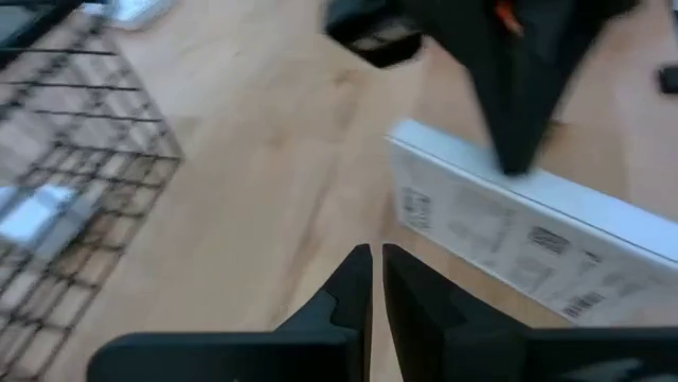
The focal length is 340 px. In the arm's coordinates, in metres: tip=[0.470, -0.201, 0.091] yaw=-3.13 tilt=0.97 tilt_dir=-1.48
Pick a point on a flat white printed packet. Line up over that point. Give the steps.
Flat white printed packet: pixel (530, 239)
Going straight down, the gripper lands at: (381, 328)
Gap right in the picture: about 0.065 m
Gap up in the picture: about 0.019 m
Picture right, in the arm's axes = (cos(yaw), sin(yaw)) = (cos(-3.13), sin(-3.13)) = (-1.000, -0.012)
Picture up, in the arm's axes = (-sin(yaw), cos(yaw)) = (0.012, -1.000)
Move = gap right * picture right + gap up * picture up = 0.065 * (-1.000, -0.012) + 0.019 * (0.012, -1.000) = (-0.065, -0.020) m
Goal = tip + move = (0.470, -0.201) + (-0.065, -0.020) = (0.405, -0.221) m
Length of the move = sqrt((-0.065)^2 + (-0.020)^2) = 0.068 m
Already lined up (within 0.02 m)? 0.068 >= 0.02, so no
